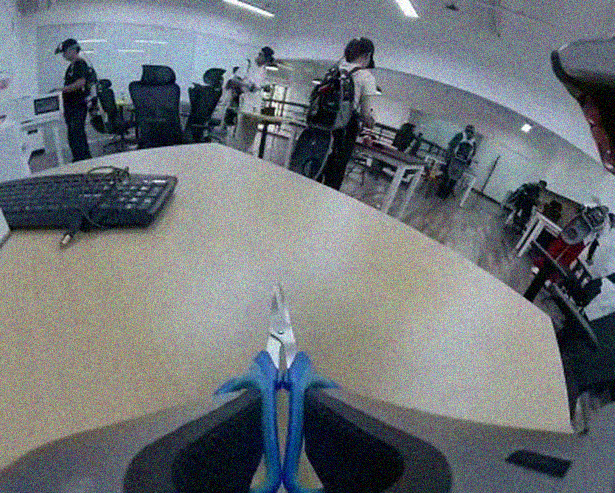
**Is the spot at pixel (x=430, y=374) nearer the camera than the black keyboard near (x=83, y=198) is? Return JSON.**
{"result": true}

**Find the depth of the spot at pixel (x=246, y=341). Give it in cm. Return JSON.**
{"result_cm": 16.3}

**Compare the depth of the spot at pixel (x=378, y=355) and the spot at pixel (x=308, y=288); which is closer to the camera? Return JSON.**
{"result": "spot at pixel (x=378, y=355)"}

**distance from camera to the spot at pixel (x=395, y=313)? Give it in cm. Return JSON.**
{"result_cm": 23.4}

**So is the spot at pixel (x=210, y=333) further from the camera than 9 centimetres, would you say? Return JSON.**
{"result": true}

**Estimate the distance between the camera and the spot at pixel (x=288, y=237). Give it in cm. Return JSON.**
{"result_cm": 30.9}

